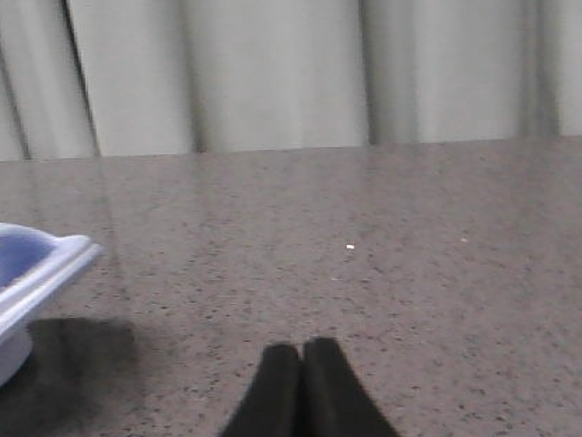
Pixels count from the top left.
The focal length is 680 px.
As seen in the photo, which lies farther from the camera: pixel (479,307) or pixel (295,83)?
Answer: pixel (295,83)
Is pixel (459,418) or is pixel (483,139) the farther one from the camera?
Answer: pixel (483,139)
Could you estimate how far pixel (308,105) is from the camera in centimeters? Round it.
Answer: 63
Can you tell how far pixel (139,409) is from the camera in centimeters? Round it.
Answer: 32
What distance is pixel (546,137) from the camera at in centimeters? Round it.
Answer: 60
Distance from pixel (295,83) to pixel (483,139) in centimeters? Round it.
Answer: 18
